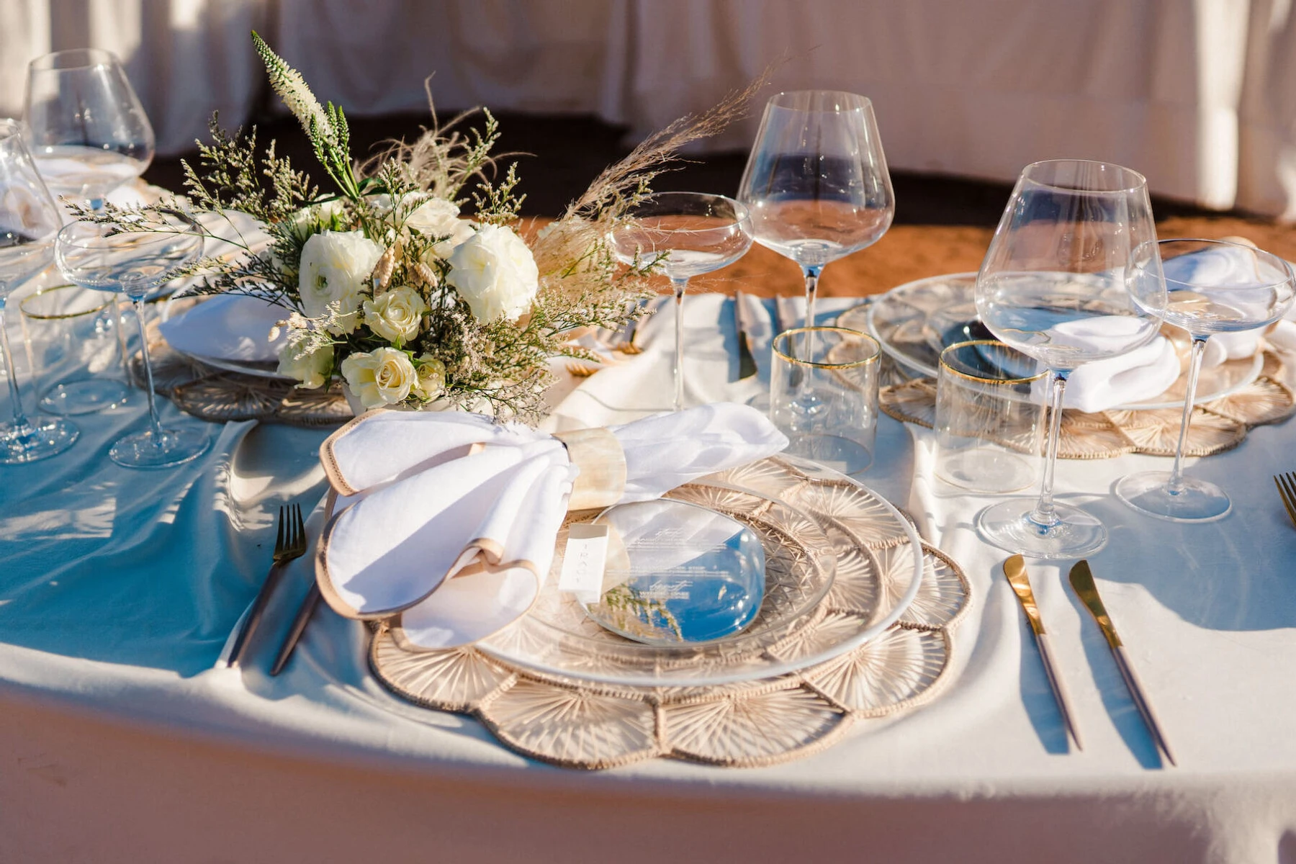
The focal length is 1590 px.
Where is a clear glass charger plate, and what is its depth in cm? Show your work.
Location: (787, 600)
Opposite edges: (487, 654), (915, 530)
Size in the image = √((915 − 487)² + (654 − 530)²) = 446 px
Actual size ≈ 26.9 cm
Distance from the camera = focal length × actual size / size in the image = 1590 × 26.9 / 446 = 95.9 cm
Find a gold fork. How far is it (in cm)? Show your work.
Location: (276, 570)
Opposite edges: (232, 664), (301, 505)
Size in the image = √((301 − 232)² + (664 − 505)²) = 173 px
Actual size ≈ 11.4 cm
Distance from the camera = focal length × actual size / size in the image = 1590 × 11.4 / 173 = 104.8 cm
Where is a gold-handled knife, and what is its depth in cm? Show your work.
Location: (1117, 651)
Opposite edges: (1076, 567), (1172, 763)
Size in the image = √((1172 − 1076)² + (763 − 567)²) = 218 px
Actual size ≈ 13.5 cm
Distance from the camera = focal length × actual size / size in the image = 1590 × 13.5 / 218 = 98.5 cm
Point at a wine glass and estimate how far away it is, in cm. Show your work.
Location: (1065, 311)
Opposite edges: (1038, 556), (1085, 163)
Size in the image = √((1085 − 1038)² + (556 − 163)²) = 396 px
Actual size ≈ 25.1 cm
Distance from the camera = focal length × actual size / size in the image = 1590 × 25.1 / 396 = 100.8 cm
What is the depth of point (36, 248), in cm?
116.9
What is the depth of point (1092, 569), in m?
1.033
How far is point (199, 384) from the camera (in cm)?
129.6
